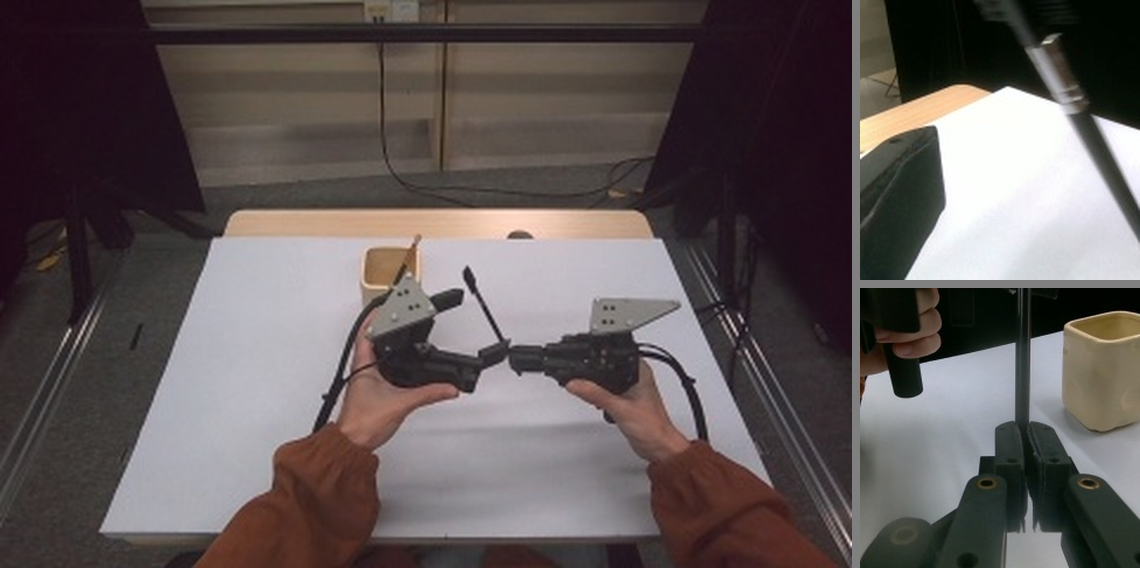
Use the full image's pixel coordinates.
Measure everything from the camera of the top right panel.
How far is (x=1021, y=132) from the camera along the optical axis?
47.3 centimetres

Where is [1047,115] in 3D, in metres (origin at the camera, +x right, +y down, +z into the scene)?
(0.067, -0.035, 0.514)

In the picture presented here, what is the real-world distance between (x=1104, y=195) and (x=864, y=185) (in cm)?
32.2

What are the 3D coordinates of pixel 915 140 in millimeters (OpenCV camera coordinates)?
(-18, 0, 89)

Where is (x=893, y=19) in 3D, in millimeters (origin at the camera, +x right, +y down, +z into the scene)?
(-338, -392, 1271)

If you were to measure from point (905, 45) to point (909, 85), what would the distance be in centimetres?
15.2

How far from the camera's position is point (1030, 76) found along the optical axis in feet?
4.268

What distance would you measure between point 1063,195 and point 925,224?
11.32 inches

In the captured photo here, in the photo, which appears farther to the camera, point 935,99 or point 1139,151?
point 935,99

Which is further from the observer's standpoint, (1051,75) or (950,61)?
(950,61)

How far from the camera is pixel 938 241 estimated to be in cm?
31.9

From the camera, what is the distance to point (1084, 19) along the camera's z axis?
1022mm

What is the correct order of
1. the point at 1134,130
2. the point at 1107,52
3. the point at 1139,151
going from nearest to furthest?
the point at 1139,151
the point at 1134,130
the point at 1107,52

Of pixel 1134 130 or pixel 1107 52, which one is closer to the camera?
pixel 1134 130

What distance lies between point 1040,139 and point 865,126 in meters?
0.231

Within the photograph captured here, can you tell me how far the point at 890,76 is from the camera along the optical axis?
208.0cm

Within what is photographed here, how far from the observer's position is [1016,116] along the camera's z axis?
50.9 cm

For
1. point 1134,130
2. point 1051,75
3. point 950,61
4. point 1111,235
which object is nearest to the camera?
point 1051,75

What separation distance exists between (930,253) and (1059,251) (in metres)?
0.101

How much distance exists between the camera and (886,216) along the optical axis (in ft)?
0.244

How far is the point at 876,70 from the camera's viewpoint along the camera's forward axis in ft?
5.728

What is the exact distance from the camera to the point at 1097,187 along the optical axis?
37.6 centimetres

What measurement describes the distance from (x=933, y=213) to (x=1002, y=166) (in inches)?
12.44
